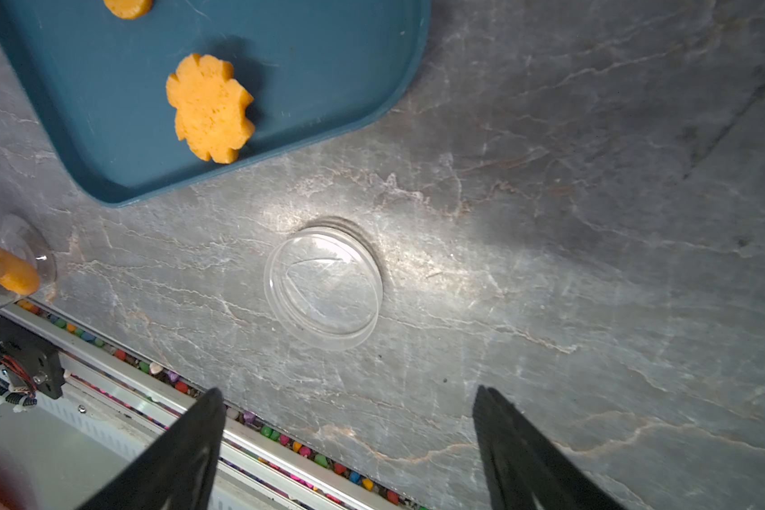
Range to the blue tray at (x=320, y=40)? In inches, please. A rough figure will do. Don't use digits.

Five inches.

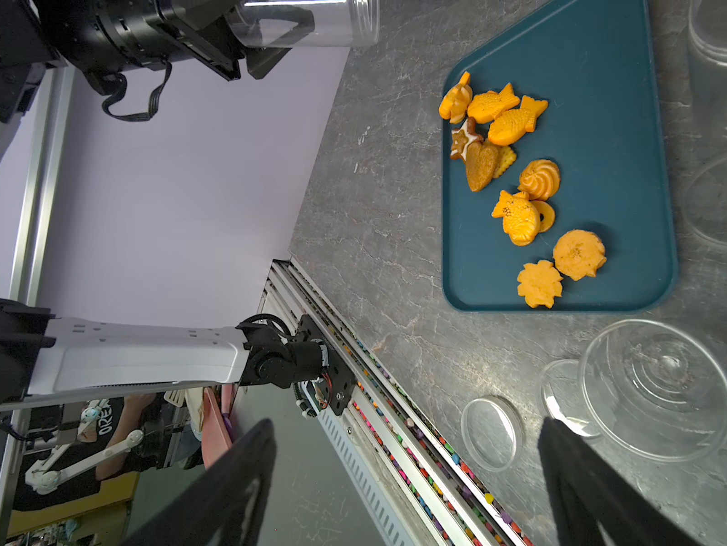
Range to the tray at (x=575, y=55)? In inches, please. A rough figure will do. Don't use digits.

Twelve inches.

